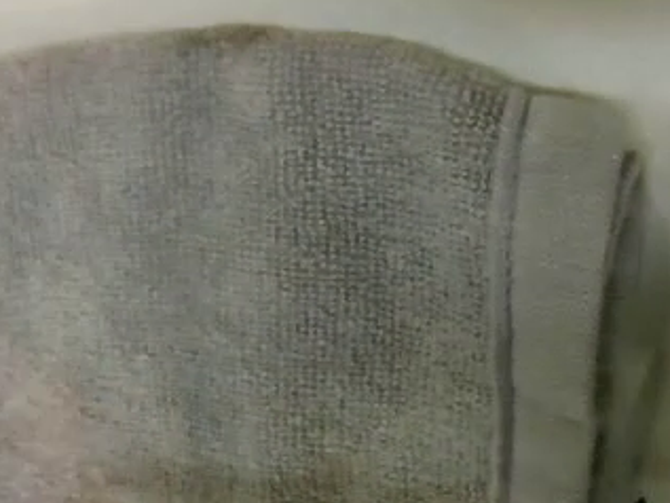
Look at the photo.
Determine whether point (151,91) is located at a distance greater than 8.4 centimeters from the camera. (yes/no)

Yes

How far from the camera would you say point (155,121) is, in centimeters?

14.6 centimeters

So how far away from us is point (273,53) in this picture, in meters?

0.136 meters

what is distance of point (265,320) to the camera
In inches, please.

5.8 inches

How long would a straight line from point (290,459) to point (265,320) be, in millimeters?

30 millimeters

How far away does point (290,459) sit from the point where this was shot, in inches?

6.1 inches

